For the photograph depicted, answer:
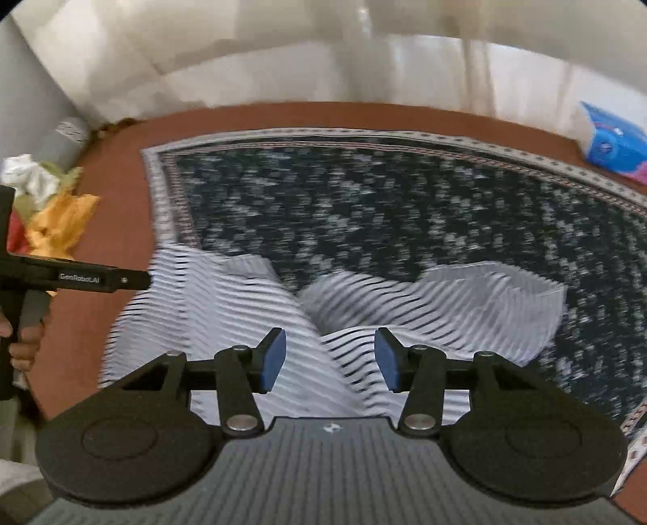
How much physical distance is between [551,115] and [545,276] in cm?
27.4

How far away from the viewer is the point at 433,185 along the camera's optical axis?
11.90 inches

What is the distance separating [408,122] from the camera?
380 mm

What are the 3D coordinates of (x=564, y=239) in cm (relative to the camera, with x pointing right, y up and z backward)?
(24.1, 2.3, -23.3)

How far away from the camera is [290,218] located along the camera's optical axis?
1.040 ft

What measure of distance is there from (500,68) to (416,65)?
0.121m

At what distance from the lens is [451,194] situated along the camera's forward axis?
11.46 inches

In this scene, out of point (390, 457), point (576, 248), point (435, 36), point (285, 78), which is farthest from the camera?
point (285, 78)

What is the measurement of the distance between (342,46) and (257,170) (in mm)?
224

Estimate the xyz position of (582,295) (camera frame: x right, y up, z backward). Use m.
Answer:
(0.241, -0.031, -0.205)

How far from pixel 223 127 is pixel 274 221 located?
0.283m

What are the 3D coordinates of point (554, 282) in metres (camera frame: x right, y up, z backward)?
(0.210, -0.018, -0.218)

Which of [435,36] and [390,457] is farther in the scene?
[435,36]

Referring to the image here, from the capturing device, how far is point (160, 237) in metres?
0.357

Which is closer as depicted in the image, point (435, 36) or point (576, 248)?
point (576, 248)

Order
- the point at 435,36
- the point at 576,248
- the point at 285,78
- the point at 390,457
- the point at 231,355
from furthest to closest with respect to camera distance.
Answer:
the point at 285,78
the point at 435,36
the point at 576,248
the point at 231,355
the point at 390,457

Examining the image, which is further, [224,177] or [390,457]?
[224,177]

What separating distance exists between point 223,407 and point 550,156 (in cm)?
43.8

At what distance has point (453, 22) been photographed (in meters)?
0.266

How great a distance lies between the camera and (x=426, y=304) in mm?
234

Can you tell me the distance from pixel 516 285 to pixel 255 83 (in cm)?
50.3

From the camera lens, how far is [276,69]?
0.423m

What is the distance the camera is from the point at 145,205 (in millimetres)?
407
